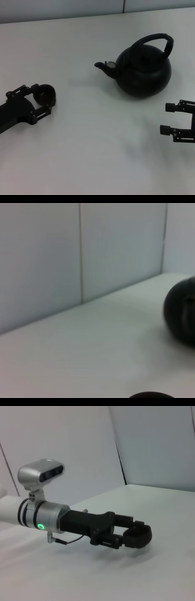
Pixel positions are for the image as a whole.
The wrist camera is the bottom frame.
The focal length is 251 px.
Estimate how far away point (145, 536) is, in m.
0.428
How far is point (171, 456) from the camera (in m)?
0.769
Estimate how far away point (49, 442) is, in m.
0.847
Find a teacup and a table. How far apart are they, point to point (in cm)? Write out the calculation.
Teacup: at (137, 535), depth ≈ 43.1 cm
Table: at (107, 575), depth ≈ 41.4 cm
Difference across the image ≈ 8.1 cm
Depth difference = 43.1 - 41.4 = 1.7 cm
Distance = sqrt(difference across the image^2 + depth difference^2) = sqrt(8.1^2 + 1.7^2) = 8.3 cm
